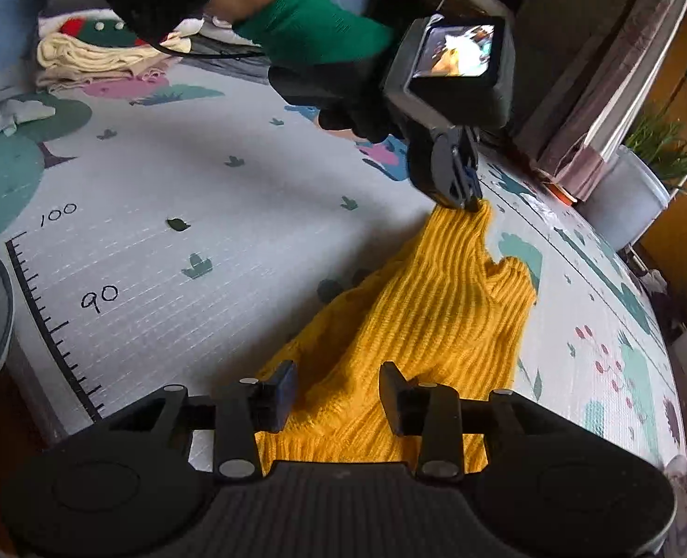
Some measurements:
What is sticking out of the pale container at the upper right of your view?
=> A green, grassy plant
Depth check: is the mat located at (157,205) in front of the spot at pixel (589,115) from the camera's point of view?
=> yes
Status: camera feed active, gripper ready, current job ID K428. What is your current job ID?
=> Job ID K428
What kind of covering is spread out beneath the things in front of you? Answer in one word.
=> Mat
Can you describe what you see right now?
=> A yellow ribbed garment is being held up by another black gripper over a pale printed mat, with folded fabrics stacked at the upper left and a potted plant at the upper right.
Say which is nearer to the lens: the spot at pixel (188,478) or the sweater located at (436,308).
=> The spot at pixel (188,478) and the sweater located at (436,308) differ in depth, and the closer of them is the spot at pixel (188,478).
